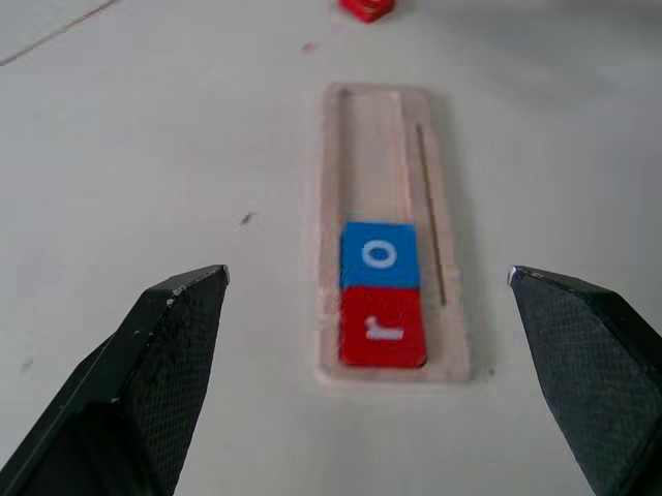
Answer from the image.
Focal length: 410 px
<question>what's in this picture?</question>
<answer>A pale wooden tray on a light surface, holding a blue block and a red block with white markings, with another red object at the top edge.</answer>
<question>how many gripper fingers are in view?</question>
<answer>Two fingers</answer>
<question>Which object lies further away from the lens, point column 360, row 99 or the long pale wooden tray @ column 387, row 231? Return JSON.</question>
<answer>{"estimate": "point column 360, row 99"}</answer>
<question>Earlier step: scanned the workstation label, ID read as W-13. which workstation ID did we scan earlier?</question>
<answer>The workstation ID was W-13.</answer>
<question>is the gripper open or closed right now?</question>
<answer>The gripper is open.</answer>
